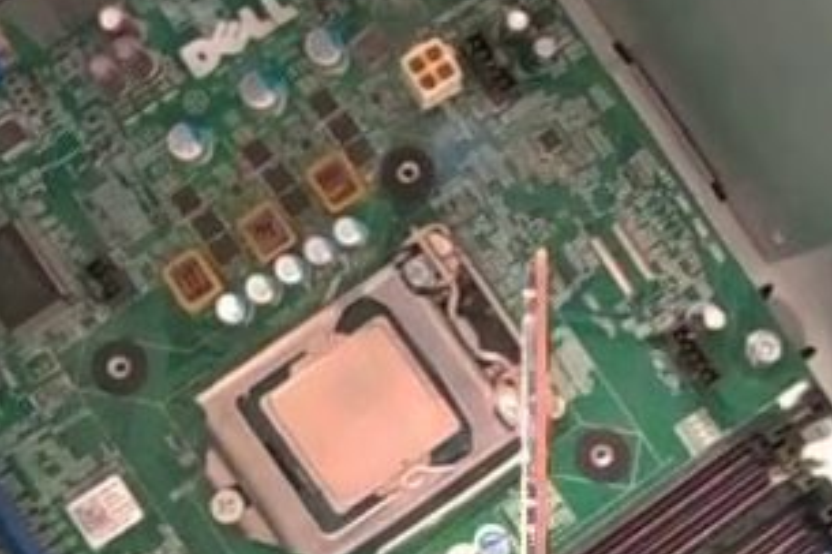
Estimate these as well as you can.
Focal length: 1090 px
The green motherboard near x=197, y=266 lies, in relation to the CPU socket, on the left side of it in the image.
Along the image's vertical axis, the CPU socket is displaced from the green motherboard near x=197, y=266 in this direction: down.
